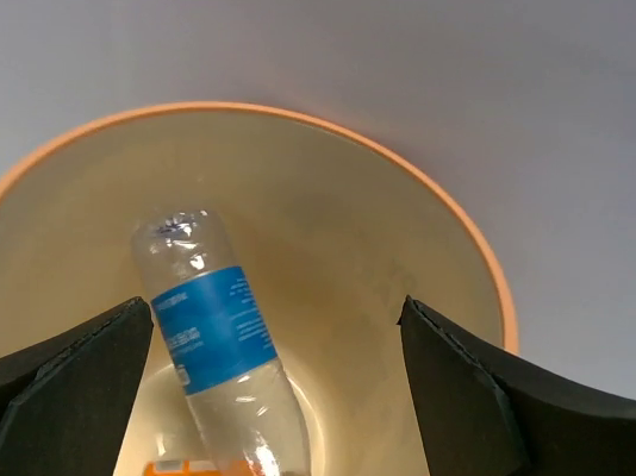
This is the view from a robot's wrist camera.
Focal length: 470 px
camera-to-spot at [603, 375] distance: 35 centimetres
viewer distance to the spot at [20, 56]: 34 centimetres
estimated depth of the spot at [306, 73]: 28 centimetres
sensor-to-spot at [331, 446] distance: 38 centimetres
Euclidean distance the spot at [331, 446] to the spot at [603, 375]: 22 centimetres
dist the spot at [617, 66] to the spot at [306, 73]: 16 centimetres
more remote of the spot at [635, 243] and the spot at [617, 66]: the spot at [635, 243]
